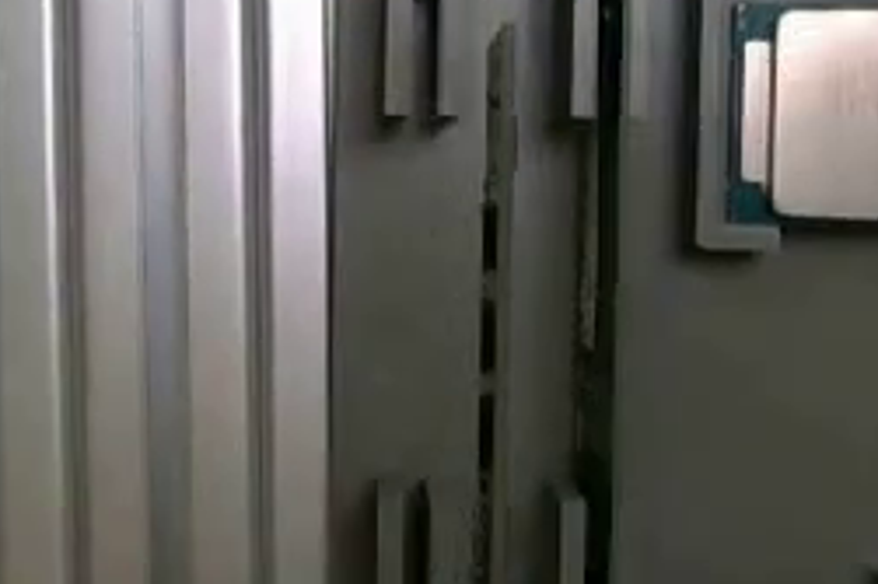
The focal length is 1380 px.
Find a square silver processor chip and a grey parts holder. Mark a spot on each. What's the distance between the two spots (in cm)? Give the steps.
Square silver processor chip: at (858, 78), depth ≈ 27.7 cm
Grey parts holder: at (641, 417), depth ≈ 29.1 cm
Difference in the image plane ≈ 8.1 cm
Depth difference = 29.1 - 27.7 = 1.4 cm
Total distance = √(difference in the image plane² + depth difference²) = √(8.1² + 1.4²) = 8.2 cm
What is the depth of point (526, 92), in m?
0.29
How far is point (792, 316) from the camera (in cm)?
29.2
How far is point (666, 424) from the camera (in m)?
0.29
